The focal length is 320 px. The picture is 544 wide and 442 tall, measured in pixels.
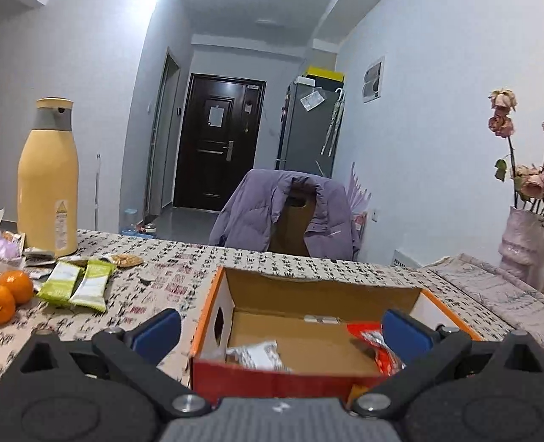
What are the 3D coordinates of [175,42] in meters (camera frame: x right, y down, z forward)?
(-1.188, -2.174, 3.291)

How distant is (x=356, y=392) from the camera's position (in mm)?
231

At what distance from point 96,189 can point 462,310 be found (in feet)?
9.330

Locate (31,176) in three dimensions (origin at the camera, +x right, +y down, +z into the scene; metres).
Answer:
(-0.447, -0.087, 0.458)

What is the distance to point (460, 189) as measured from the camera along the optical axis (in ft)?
3.925

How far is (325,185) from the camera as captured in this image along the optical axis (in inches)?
52.28

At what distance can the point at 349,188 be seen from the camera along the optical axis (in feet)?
8.642

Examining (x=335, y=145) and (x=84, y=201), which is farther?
(x=335, y=145)

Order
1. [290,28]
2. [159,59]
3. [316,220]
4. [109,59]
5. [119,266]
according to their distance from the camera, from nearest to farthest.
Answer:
[119,266] → [316,220] → [109,59] → [159,59] → [290,28]

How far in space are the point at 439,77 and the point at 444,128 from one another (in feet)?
1.011

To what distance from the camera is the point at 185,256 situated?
2.181ft

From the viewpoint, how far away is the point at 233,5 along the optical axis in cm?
305.8

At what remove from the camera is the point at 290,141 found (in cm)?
313.2

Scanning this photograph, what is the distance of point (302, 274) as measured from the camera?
674 millimetres

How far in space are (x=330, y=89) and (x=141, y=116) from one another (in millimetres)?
1933

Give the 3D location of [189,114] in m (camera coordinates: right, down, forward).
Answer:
(-1.259, -1.624, 4.531)

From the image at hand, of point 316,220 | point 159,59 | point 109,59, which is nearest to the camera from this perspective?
point 316,220

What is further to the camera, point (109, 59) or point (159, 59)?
point (159, 59)

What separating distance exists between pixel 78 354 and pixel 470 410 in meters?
0.102

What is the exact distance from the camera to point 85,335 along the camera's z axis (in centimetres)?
32.3

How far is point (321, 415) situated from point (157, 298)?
45.3 centimetres

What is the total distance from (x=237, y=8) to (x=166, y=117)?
1.649 metres

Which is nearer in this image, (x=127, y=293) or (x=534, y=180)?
(x=127, y=293)
